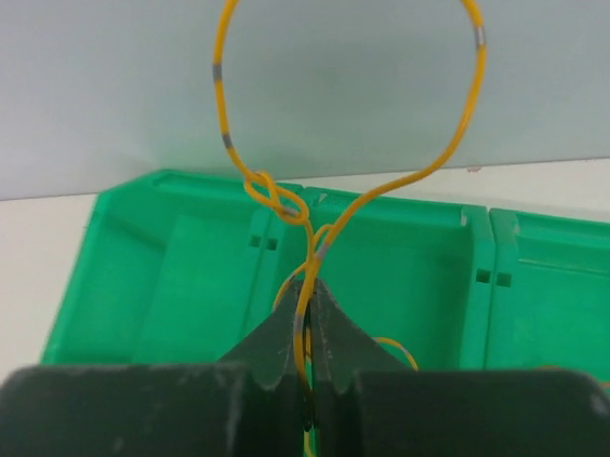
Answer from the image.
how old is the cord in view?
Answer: can't tell from the photo
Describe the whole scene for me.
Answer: A yellow-orange cord with dark bands is looped and knotted in front of the camera, hanging down between dark gripper fingers. Behind it, green open containers sit side by side on a pale surface. A plain light grey surface fills the top of the view.
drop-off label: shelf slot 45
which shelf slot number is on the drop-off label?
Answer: slot 45
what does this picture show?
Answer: A knotted yellow-orange cord at a dark gripper, with green bins behind it on a pale surface.
Where along the depth axis is the spot at (x=224, y=196), counting from the camera? Round it. Say it as you would aloud.
Answer: twenty-eight centimetres
